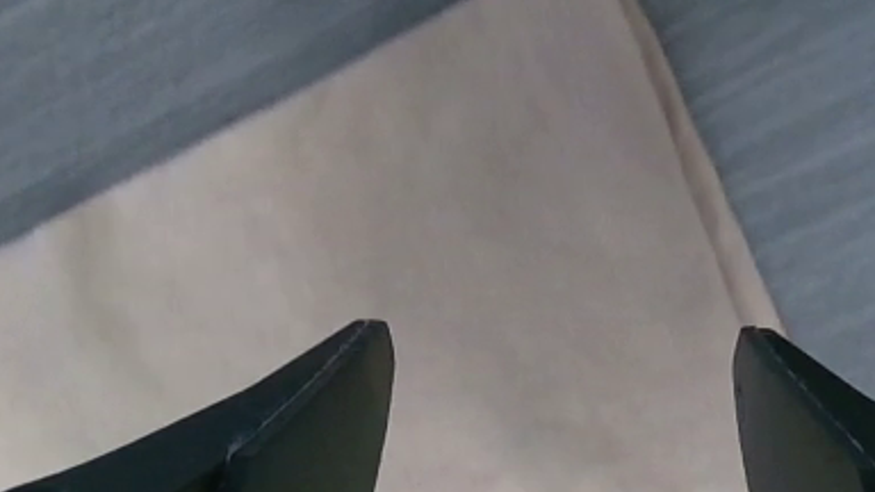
- Before grasping the tan cloth at [481, 190], should you move the gripper right? (Y/N)
- N
- Is the tan cloth at [481, 190] still farther away than 8 centimeters along the line the tool tip is pointing? (Y/N)
- N
